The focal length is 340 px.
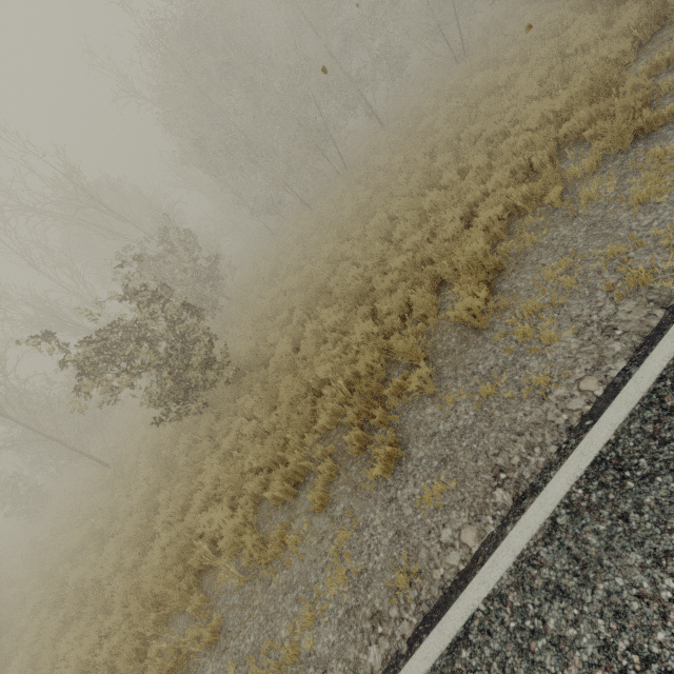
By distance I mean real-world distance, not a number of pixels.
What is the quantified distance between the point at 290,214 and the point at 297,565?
24.0m

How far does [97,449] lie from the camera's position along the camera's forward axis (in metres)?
20.2

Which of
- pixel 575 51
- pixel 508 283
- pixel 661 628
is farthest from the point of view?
pixel 575 51

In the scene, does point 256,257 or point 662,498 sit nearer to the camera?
point 662,498

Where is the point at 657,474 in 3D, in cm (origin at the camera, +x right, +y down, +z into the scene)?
(247, 106, 259)

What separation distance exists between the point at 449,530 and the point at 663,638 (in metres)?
1.71

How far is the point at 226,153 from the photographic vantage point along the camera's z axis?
66.7 feet

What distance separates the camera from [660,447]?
2.68 metres

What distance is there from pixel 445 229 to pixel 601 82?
141 inches

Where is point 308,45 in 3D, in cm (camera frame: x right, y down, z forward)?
(-221, -2225, 2575)

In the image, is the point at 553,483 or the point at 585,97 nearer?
the point at 553,483

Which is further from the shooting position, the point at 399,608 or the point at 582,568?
the point at 399,608

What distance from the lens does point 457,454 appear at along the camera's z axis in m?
4.06

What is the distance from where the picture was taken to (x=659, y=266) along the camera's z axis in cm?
378

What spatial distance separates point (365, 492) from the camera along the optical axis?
15.3ft

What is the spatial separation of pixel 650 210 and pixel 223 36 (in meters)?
23.5

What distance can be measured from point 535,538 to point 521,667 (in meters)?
0.88

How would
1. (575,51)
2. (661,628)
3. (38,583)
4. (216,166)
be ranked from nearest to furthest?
(661,628), (575,51), (38,583), (216,166)

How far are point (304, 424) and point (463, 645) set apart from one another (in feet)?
14.5

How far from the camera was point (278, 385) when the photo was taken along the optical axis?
25.6 feet

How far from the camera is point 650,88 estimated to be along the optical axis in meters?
5.54

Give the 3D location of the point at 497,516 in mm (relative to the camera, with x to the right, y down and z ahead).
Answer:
(1574, 1760, 3303)
